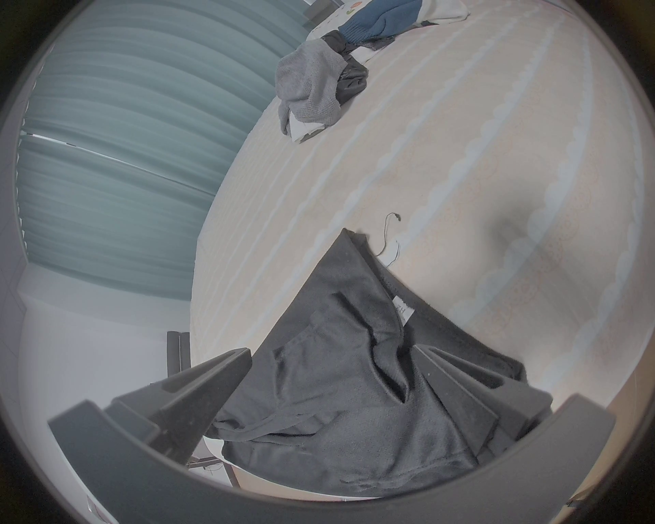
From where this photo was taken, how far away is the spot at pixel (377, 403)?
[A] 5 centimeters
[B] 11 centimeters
[B]
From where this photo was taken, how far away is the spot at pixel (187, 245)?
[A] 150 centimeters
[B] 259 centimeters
[A]
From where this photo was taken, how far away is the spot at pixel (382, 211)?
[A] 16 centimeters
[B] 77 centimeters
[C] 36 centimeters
[A]
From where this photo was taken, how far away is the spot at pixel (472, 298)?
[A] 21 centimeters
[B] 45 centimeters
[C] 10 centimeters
[C]
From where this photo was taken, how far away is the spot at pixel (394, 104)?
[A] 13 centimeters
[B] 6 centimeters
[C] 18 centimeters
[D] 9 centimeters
[C]
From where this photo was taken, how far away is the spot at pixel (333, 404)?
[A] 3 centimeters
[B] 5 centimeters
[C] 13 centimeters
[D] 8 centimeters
[C]
